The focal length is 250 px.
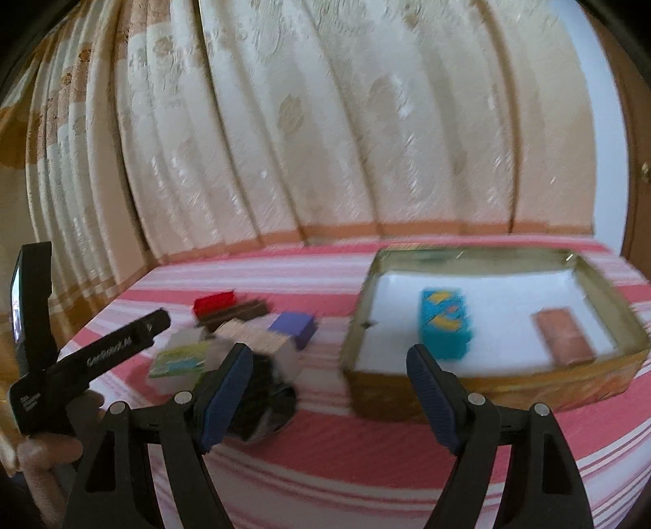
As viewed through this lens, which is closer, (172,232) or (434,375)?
(434,375)

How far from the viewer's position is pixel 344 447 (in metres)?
0.145

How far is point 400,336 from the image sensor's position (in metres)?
0.223

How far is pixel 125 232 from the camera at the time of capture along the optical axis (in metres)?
0.518

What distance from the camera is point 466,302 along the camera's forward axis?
246mm

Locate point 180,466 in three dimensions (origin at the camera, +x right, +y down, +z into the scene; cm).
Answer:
(-3.8, 4.7, 4.2)

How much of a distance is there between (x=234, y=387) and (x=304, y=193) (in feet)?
1.431

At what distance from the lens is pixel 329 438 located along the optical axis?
0.154m

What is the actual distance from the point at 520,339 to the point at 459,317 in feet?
0.251

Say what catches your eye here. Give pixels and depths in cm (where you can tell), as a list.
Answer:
- teal block (446, 324): 18.0 cm
- brown block (564, 340)
- open tin (480, 387): 11.8 cm

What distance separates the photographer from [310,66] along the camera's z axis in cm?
30.5

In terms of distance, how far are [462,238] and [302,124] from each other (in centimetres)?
35.9

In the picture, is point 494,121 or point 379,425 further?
point 494,121

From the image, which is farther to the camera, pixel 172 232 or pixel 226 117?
pixel 172 232

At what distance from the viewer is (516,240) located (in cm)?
37.1

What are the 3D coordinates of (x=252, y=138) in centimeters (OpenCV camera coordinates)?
(-13.9, -26.0, 38.8)

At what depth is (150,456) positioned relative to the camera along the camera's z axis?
0.440 feet

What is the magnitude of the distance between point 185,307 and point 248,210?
0.236m
